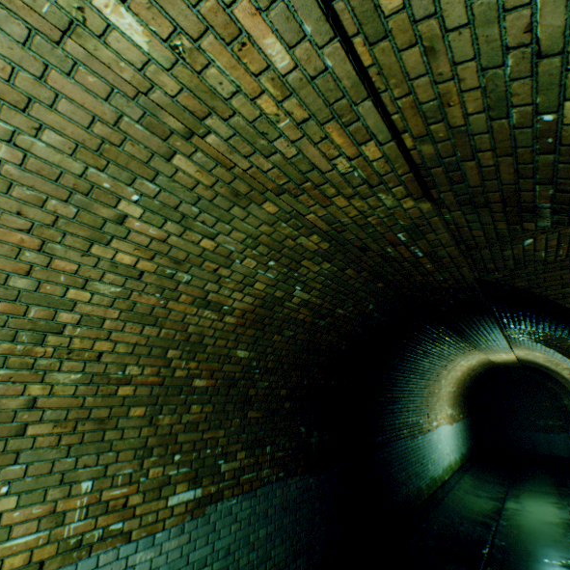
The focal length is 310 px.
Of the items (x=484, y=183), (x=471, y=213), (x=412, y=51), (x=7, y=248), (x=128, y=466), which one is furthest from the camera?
(x=128, y=466)

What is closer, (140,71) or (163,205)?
(140,71)

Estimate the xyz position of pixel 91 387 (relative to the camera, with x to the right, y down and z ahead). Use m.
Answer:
(-1.53, 0.81, 2.45)

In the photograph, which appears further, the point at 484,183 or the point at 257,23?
the point at 484,183

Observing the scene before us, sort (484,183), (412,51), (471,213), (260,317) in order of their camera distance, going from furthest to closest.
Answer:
(260,317)
(471,213)
(484,183)
(412,51)

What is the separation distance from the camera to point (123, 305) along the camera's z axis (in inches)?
95.3

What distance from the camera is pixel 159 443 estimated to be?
2910 mm

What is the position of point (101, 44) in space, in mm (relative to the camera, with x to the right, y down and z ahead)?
(-707, -926, 1231)

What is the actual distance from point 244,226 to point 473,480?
14156 mm

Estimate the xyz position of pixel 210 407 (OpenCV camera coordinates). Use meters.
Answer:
(-0.81, 1.35, 3.36)

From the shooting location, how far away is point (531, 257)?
3.34 metres

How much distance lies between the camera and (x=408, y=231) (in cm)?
258

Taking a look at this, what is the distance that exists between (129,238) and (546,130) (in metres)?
2.46

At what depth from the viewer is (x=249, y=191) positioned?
2.19m

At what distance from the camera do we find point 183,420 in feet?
10.2

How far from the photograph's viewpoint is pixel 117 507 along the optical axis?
2.56 m

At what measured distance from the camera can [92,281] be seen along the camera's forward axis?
220 centimetres

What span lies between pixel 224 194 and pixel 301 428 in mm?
3804

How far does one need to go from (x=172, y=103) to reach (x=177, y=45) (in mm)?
274

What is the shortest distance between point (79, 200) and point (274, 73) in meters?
1.34

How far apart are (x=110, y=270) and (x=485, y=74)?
2.42 meters

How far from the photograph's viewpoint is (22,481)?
2134mm

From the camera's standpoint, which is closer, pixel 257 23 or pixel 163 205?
pixel 257 23
